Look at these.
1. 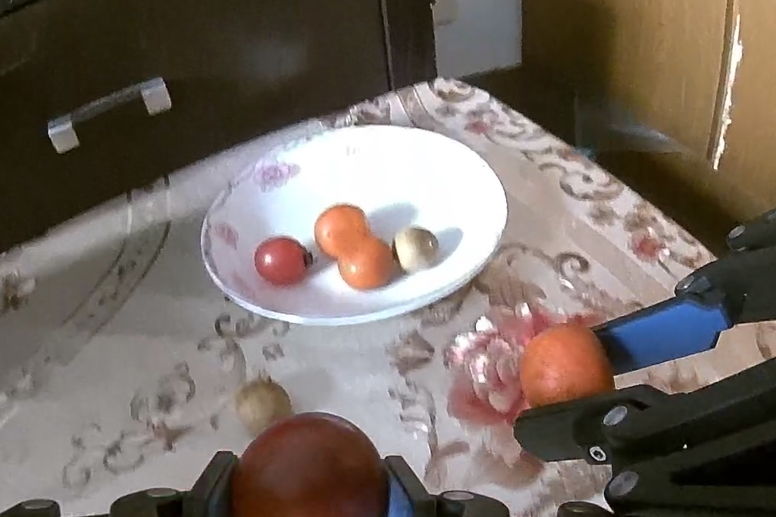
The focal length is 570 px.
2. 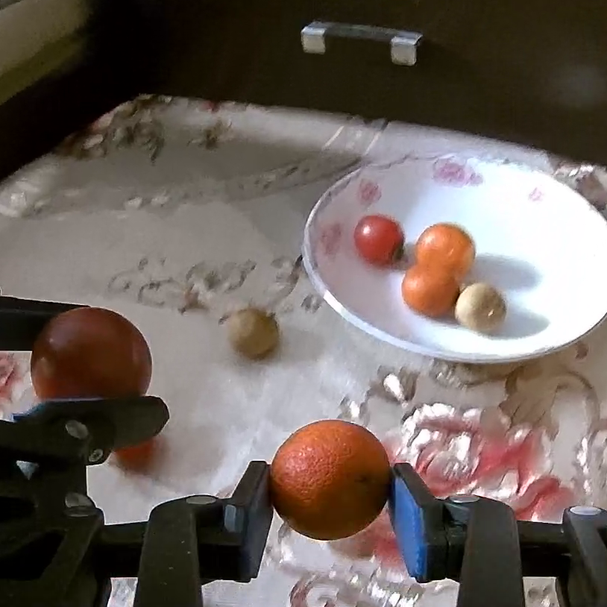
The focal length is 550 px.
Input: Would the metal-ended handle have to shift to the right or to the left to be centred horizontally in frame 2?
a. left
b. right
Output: a
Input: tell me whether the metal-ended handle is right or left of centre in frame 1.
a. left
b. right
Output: a
